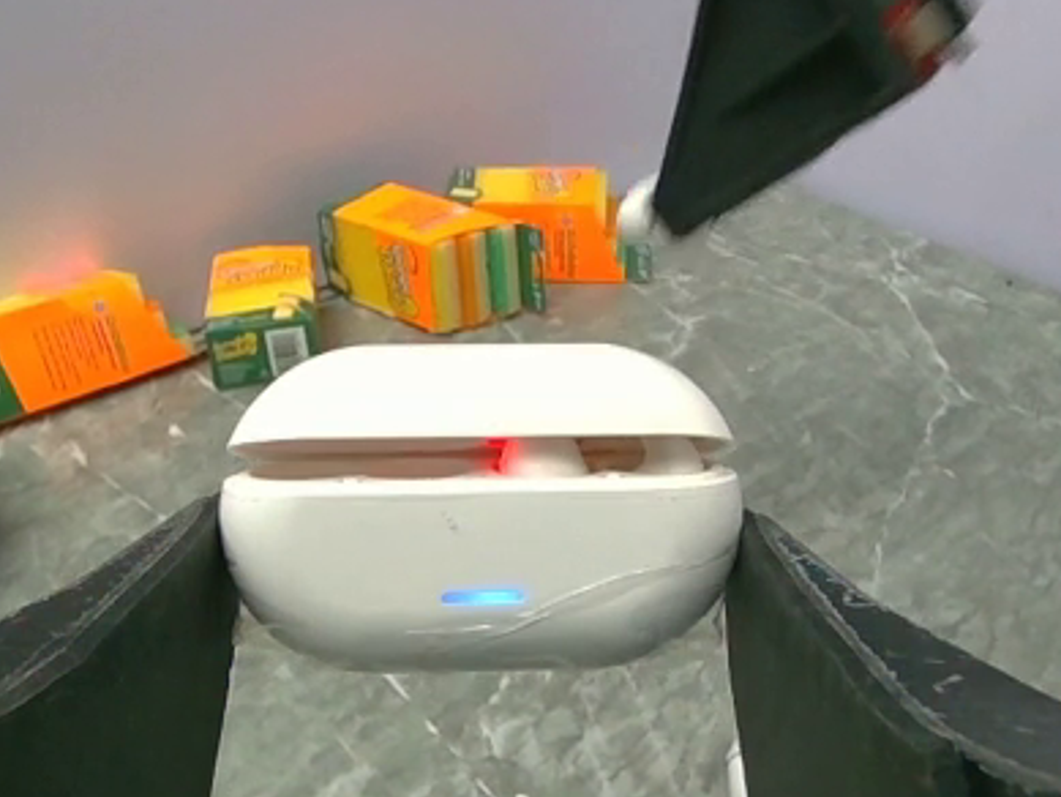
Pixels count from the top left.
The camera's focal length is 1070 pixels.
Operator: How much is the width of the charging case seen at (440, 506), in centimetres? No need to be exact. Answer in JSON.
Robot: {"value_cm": 4}
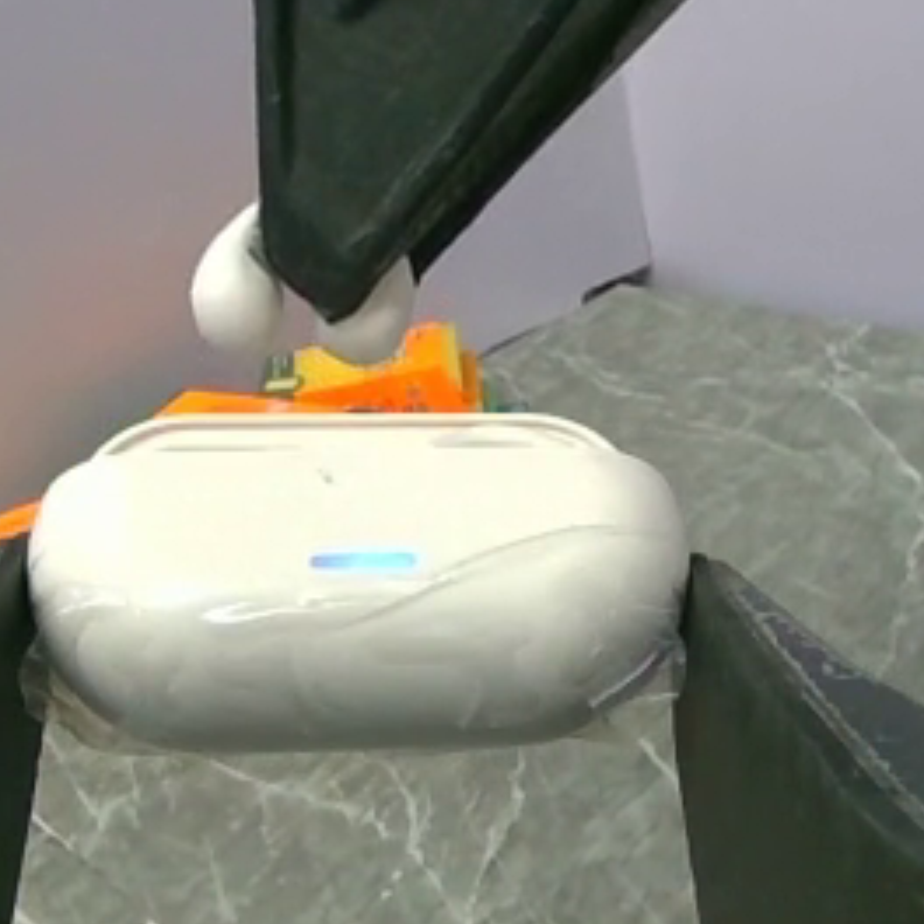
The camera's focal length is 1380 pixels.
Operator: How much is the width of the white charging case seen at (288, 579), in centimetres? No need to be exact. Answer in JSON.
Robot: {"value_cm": 3}
